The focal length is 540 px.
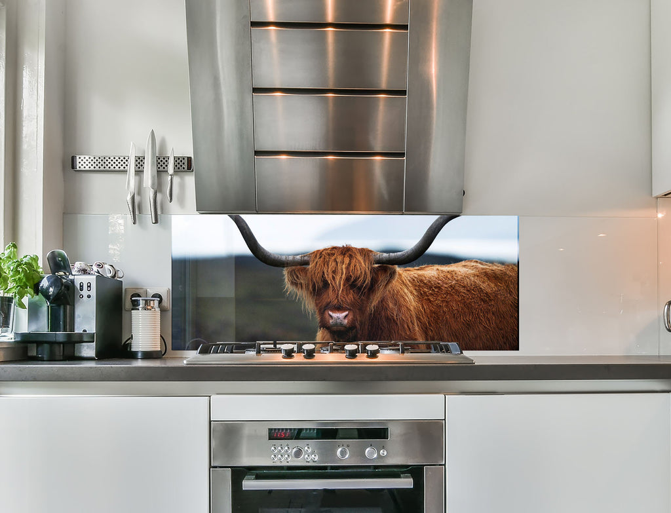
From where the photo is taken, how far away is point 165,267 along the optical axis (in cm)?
215

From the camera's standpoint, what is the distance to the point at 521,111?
2.19 metres

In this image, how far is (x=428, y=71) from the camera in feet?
6.34

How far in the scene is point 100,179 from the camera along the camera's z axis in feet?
7.06

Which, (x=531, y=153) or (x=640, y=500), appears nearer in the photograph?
(x=640, y=500)

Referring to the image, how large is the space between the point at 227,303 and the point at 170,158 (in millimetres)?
604

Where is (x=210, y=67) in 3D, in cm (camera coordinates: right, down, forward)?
(-44, -67, 192)

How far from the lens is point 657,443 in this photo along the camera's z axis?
1592mm

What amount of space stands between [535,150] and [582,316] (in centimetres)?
69

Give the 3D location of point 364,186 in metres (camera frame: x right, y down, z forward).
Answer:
(0.10, -0.26, 1.98)

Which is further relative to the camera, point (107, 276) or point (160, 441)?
point (107, 276)

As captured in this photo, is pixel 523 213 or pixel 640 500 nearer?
pixel 640 500

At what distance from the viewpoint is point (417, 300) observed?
84.7 inches

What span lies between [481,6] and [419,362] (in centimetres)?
149

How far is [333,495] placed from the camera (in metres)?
1.53

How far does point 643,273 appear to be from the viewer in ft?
7.15

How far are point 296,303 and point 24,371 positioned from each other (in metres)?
0.96

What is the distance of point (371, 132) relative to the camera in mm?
1952

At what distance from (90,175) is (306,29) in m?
1.03

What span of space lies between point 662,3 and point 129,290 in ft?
7.78

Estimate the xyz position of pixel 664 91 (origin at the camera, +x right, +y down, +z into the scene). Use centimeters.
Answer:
(127, -64, 209)
